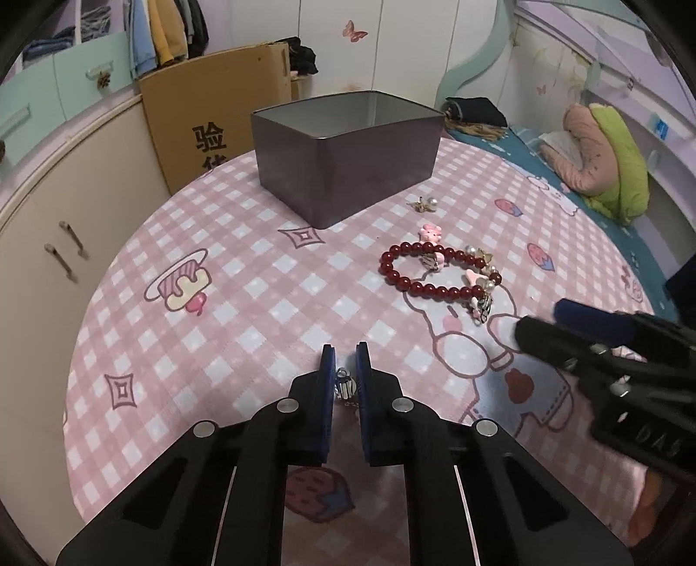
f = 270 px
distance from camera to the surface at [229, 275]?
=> The depth is 16.0 cm.
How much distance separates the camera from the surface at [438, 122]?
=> About 19.0 cm from the camera.
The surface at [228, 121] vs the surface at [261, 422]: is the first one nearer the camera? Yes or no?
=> No
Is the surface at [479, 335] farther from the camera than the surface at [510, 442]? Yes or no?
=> Yes
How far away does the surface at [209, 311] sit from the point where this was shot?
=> The depth is 14.3 cm.
